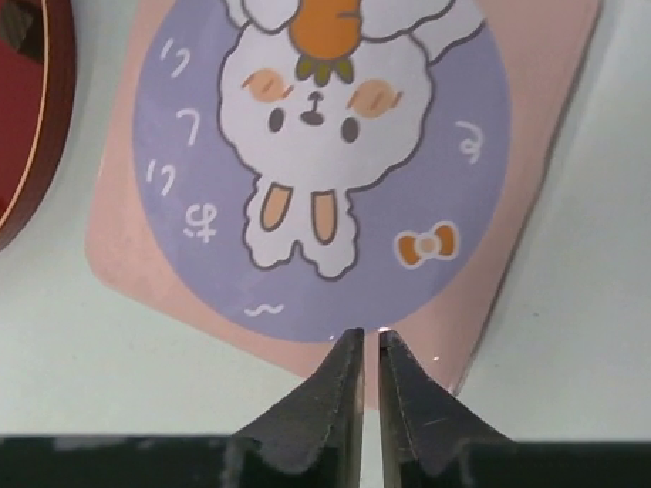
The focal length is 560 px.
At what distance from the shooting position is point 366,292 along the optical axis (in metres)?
0.213

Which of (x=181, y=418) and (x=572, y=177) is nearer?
(x=572, y=177)

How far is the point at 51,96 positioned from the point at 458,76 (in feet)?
0.769

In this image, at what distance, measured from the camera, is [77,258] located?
350 millimetres

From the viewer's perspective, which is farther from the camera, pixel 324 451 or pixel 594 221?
pixel 594 221

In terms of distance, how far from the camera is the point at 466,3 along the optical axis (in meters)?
0.191

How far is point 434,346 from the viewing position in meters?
0.203

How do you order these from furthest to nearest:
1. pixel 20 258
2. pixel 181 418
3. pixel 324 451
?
pixel 20 258, pixel 181 418, pixel 324 451

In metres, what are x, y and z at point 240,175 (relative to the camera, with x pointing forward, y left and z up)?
(0.232, 0.034, 0.027)

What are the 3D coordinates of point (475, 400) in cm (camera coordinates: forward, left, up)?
(26.0, -7.3, -7.6)

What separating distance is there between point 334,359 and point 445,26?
132 millimetres

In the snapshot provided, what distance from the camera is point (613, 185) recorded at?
0.764 ft

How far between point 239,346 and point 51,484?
8.13 inches

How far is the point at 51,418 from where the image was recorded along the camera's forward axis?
1.206 ft

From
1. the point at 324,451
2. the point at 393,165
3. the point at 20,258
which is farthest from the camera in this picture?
the point at 20,258

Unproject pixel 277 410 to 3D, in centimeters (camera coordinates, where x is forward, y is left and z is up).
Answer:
(9.1, 0.8, -2.7)

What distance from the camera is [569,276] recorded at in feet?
0.792

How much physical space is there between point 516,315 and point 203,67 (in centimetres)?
17.4

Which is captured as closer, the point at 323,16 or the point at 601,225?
the point at 323,16

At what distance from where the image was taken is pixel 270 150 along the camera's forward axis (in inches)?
8.87

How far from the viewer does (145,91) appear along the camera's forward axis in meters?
0.247

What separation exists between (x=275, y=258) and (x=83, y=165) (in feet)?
0.580

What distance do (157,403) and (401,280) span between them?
0.198 metres
